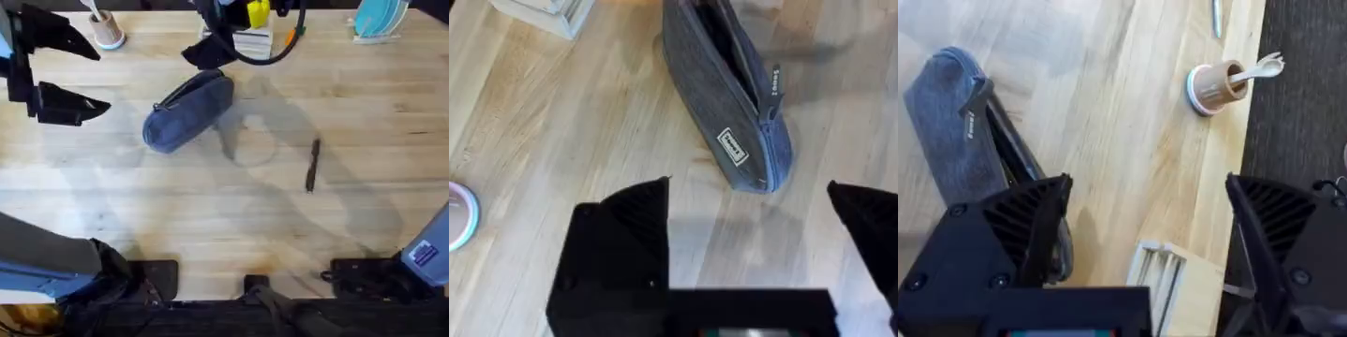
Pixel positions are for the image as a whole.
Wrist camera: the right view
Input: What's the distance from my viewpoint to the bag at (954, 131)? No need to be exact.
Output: 28 centimetres
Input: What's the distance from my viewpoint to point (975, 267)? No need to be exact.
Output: 12 centimetres
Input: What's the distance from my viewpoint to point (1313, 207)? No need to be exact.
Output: 14 centimetres
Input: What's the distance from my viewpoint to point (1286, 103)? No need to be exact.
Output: 196 centimetres
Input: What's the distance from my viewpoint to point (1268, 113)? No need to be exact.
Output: 186 centimetres
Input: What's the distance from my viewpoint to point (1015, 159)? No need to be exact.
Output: 31 centimetres
